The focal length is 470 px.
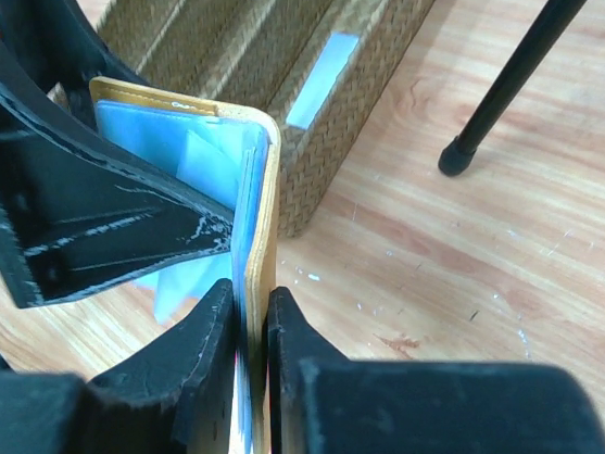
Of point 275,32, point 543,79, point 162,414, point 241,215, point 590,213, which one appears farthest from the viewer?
point 275,32

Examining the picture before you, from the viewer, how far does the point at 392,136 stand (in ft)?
1.117

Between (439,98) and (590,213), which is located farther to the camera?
(439,98)

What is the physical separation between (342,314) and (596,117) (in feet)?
0.651

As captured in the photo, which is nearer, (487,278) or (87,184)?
(87,184)

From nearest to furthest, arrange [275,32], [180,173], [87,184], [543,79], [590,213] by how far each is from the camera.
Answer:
1. [87,184]
2. [180,173]
3. [590,213]
4. [543,79]
5. [275,32]

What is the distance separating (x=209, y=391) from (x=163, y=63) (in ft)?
1.173

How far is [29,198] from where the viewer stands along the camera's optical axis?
14.7cm

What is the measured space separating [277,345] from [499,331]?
0.732 ft

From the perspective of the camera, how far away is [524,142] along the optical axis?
30.7 centimetres

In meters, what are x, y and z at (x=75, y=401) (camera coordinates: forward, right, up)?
(0.037, -0.019, -0.014)

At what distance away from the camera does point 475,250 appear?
297mm

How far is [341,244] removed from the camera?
32.9cm

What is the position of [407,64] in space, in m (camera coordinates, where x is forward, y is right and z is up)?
(0.355, 0.078, 0.121)

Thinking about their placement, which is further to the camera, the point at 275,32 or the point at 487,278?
the point at 275,32

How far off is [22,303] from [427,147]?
266 mm

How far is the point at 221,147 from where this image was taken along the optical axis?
16.5cm

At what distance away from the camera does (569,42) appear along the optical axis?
1.039 feet

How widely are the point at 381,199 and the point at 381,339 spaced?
95 mm

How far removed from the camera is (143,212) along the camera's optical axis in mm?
165

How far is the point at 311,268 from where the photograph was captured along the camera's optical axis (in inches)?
13.03

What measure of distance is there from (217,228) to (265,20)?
0.224 m

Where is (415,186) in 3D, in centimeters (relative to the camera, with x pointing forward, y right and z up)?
(32.3, 7.6, 2.8)
